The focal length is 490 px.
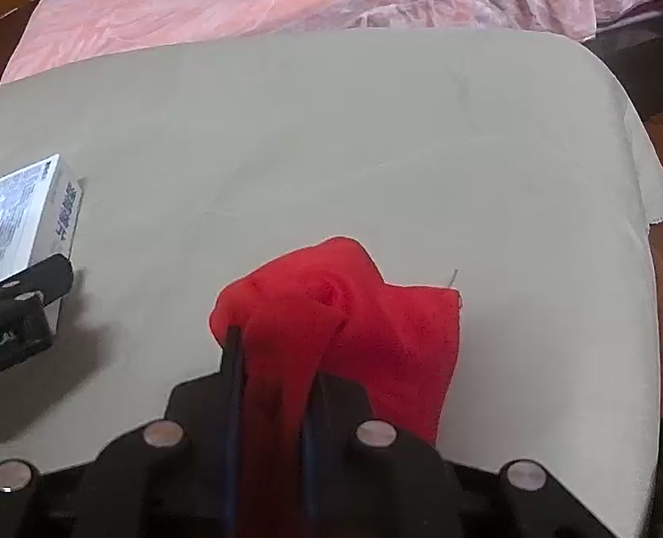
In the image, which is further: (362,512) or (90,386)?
(90,386)

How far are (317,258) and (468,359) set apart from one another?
7.0 cm

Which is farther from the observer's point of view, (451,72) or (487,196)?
(451,72)

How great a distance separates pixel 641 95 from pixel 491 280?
37.11 inches

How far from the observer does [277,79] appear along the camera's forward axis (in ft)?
0.95

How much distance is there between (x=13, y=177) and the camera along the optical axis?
22.9 cm

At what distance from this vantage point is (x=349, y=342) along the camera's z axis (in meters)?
0.12

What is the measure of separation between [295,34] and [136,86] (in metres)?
0.13

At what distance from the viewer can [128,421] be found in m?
0.17

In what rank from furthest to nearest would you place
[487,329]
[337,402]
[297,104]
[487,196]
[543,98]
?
1. [297,104]
2. [543,98]
3. [487,196]
4. [487,329]
5. [337,402]

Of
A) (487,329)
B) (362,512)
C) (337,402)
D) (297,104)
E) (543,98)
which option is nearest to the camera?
(362,512)

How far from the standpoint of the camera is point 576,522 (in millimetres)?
61

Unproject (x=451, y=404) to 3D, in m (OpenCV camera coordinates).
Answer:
(0.041, 0.046, 0.158)

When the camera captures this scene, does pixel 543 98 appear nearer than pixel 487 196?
No

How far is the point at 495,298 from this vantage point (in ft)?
0.58

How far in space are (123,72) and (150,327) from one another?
0.828ft

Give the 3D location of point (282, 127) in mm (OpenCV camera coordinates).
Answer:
(-26, -77, 259)

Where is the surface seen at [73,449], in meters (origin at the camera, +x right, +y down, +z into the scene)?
(-0.098, 0.074, 0.163)

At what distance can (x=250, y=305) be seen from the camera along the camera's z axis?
0.396ft

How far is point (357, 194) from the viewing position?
0.22 meters

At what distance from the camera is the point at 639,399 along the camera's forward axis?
0.14m

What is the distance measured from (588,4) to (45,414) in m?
0.86

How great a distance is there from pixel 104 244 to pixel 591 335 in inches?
8.91
